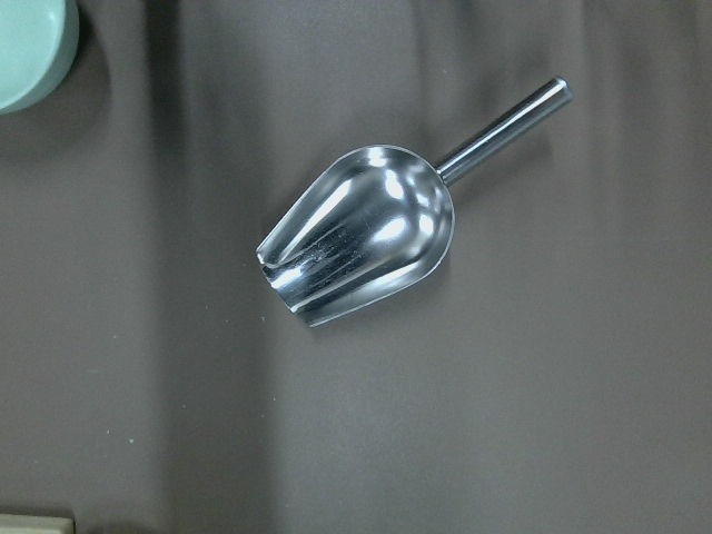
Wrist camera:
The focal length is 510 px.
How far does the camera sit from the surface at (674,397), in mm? Estimated at 387 millimeters.
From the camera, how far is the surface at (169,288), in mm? The camera is 390 millimeters from the surface at (169,288).
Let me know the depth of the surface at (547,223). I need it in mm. About 377 millimeters.
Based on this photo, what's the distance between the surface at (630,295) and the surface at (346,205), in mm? I get 220 millimeters.
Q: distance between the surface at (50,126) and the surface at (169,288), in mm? roughly 148 millimeters
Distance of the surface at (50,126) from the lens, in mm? Its depth is about 380 millimeters.
